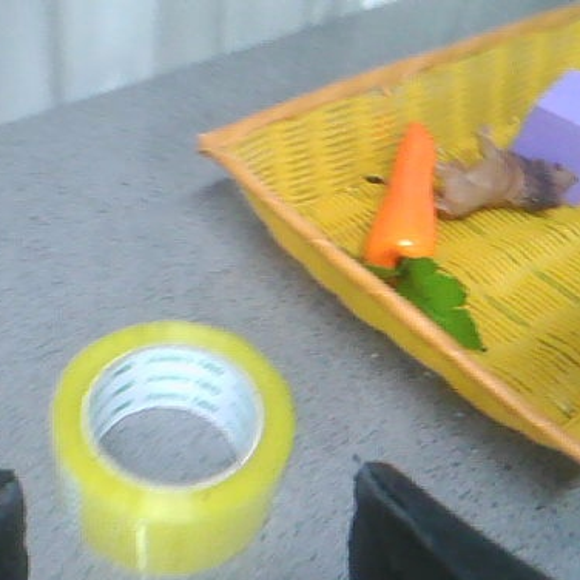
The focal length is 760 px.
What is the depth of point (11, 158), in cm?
54.1
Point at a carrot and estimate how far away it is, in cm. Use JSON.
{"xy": [404, 227], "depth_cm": 44.9}
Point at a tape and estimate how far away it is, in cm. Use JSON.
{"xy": [150, 525], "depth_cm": 31.9}
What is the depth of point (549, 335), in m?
0.453
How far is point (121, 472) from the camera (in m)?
0.327
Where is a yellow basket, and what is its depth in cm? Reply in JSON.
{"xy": [576, 307], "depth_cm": 47.1}
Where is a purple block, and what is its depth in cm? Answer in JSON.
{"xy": [579, 127], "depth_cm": 50.1}
